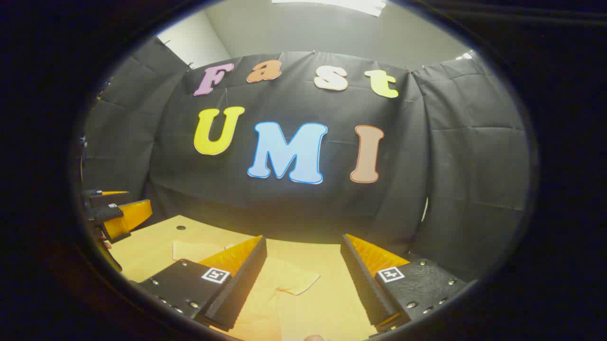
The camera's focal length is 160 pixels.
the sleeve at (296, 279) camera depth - 0.404 m
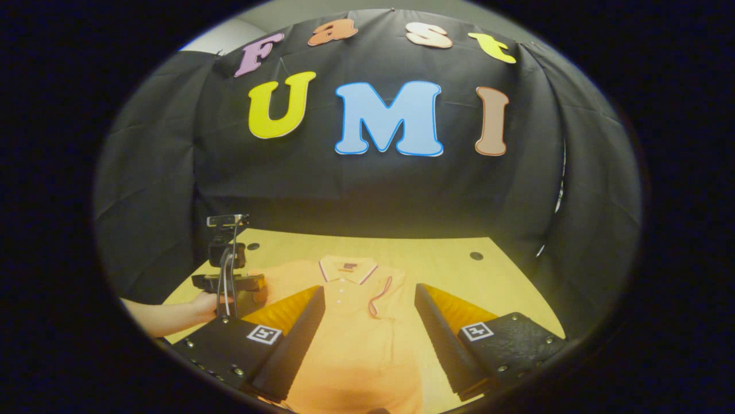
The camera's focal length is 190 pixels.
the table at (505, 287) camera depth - 0.399 m
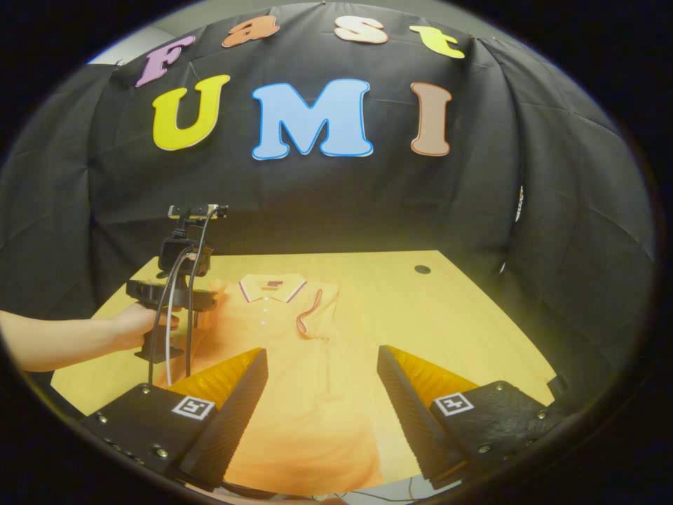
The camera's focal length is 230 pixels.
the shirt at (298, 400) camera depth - 0.271 m
